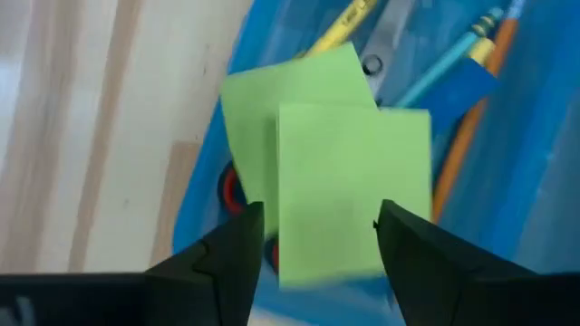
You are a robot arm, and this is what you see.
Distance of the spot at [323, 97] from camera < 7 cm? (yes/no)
No
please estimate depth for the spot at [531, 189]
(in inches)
About 6.3 in
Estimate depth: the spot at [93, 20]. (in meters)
About 0.160 m
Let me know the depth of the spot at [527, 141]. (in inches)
About 6.3 in
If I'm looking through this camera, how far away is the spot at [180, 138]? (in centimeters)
About 16.3 cm
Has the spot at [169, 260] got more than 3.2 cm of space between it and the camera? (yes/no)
Yes
